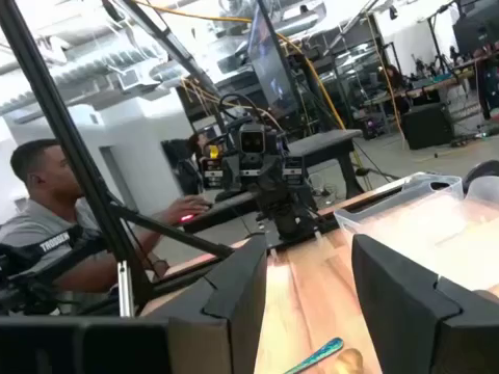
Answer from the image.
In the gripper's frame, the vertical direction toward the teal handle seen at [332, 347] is down.
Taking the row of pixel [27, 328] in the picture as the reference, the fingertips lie above it.
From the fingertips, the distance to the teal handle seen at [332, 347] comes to 0.341 m.
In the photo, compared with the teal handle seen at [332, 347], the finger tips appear higher.
